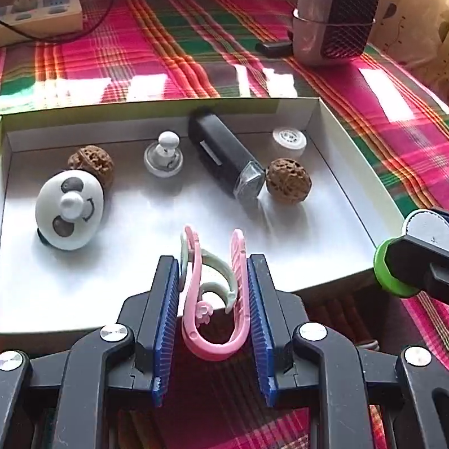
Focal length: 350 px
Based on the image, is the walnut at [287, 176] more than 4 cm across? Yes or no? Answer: No.
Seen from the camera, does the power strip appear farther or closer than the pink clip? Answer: farther
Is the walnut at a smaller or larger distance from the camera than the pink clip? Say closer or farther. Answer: farther
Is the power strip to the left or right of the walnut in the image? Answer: left
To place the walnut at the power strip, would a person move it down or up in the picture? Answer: up
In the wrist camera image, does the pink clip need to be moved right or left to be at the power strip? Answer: left
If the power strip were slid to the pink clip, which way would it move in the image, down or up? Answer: down
